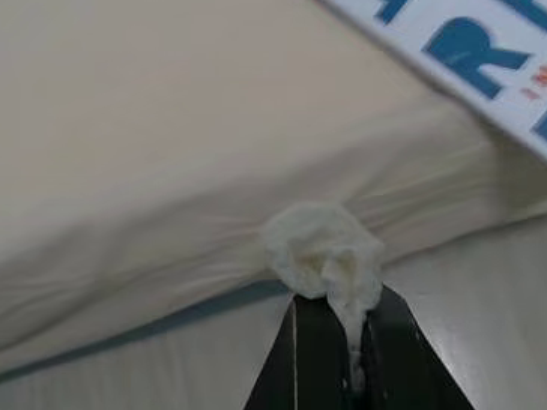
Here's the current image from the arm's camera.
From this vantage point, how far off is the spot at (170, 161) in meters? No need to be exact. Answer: Approx. 0.29 m.
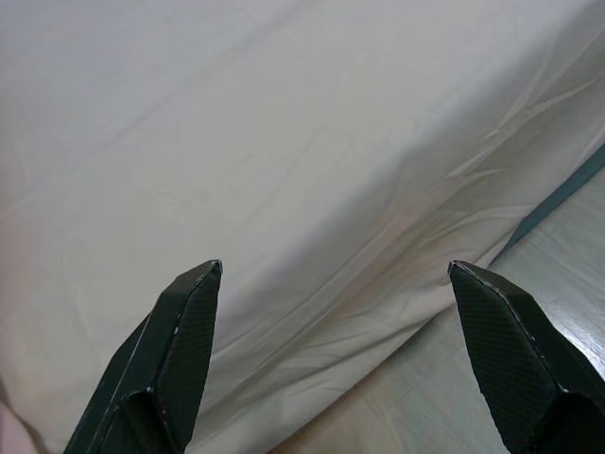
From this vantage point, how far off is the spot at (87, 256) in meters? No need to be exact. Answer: Approx. 0.30 m.
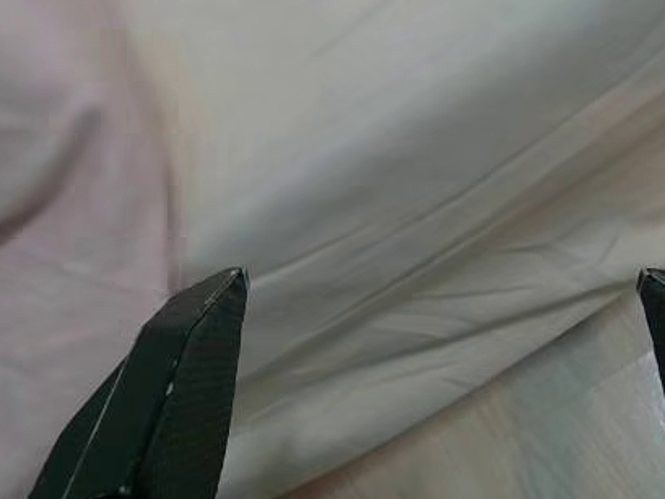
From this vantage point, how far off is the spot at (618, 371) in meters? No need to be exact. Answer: Approx. 0.55 m.
